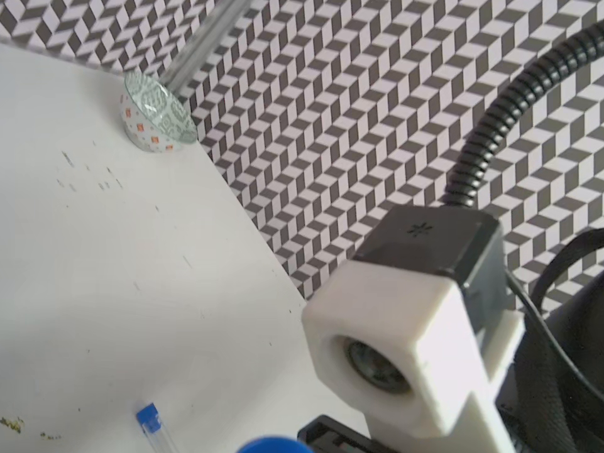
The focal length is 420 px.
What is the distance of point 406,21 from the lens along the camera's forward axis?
0.678m

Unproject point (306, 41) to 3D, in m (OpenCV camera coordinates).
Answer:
(0.004, -0.290, 0.719)

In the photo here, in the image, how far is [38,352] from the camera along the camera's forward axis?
0.293 m

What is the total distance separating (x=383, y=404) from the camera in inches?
4.29

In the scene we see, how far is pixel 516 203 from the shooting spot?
2.200ft

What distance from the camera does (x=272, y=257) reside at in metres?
0.726

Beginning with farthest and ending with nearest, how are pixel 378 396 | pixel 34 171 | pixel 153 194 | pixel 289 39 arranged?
pixel 289 39 → pixel 153 194 → pixel 34 171 → pixel 378 396

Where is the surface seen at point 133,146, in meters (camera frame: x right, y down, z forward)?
(-0.236, -0.104, 0.563)

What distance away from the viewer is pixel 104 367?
0.334 metres

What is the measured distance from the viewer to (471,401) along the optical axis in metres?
0.109

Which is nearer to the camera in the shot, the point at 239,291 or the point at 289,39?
the point at 239,291

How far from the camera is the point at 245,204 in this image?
779 millimetres

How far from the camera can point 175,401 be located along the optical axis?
37.5 centimetres

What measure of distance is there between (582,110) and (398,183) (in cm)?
25.0

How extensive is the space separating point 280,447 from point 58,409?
0.284m

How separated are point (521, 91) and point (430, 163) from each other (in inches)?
22.29

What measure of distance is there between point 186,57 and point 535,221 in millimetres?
627

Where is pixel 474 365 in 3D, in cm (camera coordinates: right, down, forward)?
(3.9, 3.1, 10.5)

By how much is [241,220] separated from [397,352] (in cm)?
62.7

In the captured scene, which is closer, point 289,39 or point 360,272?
point 360,272

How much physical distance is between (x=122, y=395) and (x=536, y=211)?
60.6cm

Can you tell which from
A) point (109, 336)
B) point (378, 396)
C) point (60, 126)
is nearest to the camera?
point (378, 396)

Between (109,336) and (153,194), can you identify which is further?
(153,194)
